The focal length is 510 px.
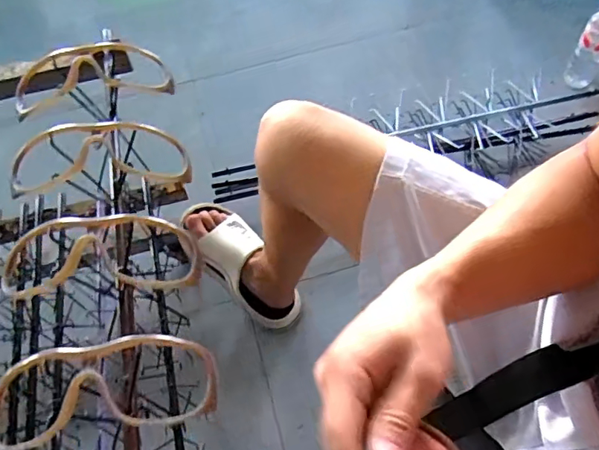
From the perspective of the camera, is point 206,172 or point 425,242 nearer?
point 425,242

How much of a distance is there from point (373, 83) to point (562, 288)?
895mm

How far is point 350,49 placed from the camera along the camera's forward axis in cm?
114.9

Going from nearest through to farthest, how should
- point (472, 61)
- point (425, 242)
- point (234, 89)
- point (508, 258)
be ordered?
1. point (508, 258)
2. point (425, 242)
3. point (234, 89)
4. point (472, 61)

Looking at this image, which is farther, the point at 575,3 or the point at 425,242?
the point at 575,3

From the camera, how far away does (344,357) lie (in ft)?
0.898

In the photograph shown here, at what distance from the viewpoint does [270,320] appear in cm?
81.0

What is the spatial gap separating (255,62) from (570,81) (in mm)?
668

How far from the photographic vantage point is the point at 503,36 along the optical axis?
4.282 feet

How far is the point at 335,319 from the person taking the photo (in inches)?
32.55

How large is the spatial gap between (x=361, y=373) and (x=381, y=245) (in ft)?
0.683

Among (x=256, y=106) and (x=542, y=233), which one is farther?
(x=256, y=106)

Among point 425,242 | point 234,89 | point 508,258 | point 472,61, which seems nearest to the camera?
point 508,258

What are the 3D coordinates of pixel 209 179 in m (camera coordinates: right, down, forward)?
(-0.202, -0.101, 1.142)

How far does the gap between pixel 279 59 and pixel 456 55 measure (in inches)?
18.51

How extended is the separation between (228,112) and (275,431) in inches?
26.27

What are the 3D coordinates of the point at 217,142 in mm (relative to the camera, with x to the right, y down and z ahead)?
(-180, -181, 1120)

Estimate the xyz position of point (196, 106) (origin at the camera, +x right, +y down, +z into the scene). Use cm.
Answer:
(-21.5, -24.9, 106.6)

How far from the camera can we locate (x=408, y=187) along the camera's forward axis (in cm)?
44.4

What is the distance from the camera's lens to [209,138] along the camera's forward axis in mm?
1110

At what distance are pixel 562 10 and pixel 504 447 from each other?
1.252 metres

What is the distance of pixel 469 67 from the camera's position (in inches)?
50.68

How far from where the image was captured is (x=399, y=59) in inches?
46.88
